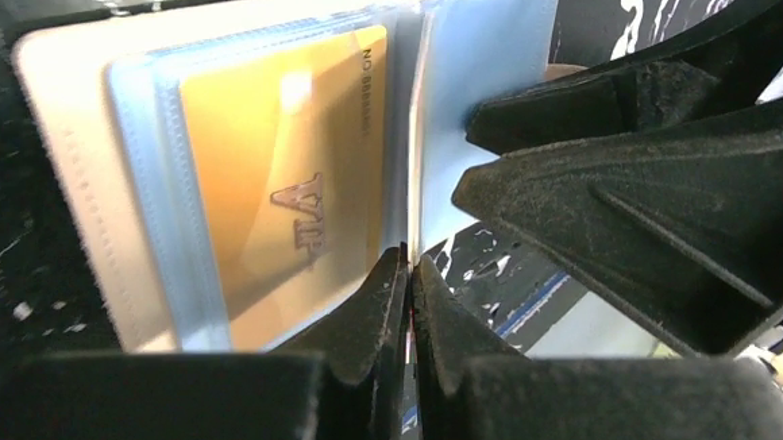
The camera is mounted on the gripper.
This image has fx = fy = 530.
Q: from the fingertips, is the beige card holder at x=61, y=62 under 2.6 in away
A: No
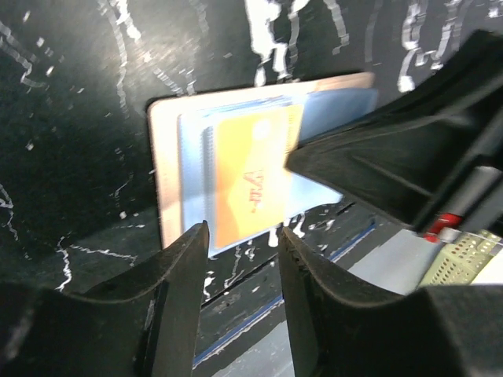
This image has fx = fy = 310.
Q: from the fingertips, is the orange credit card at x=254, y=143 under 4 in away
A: Yes
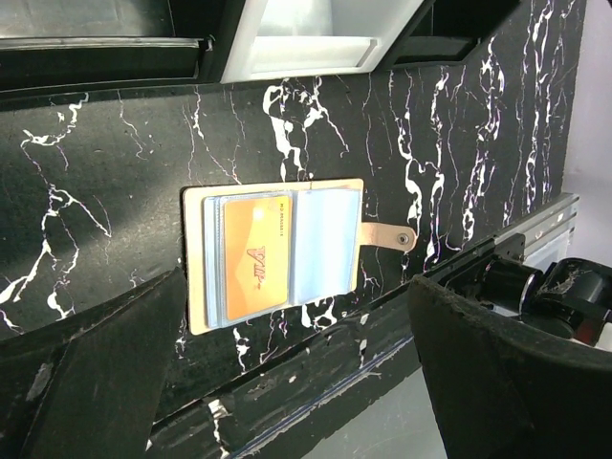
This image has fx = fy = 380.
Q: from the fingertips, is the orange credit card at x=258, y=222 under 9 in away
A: Yes
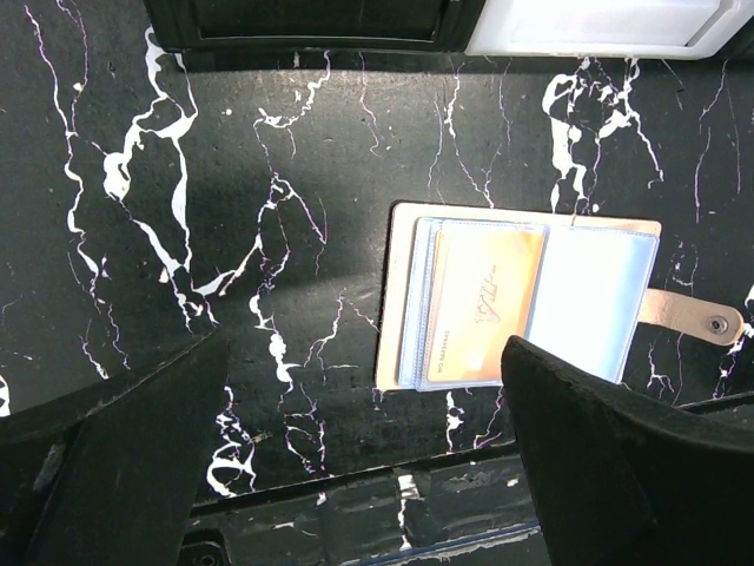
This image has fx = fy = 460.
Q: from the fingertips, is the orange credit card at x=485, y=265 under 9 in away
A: Yes
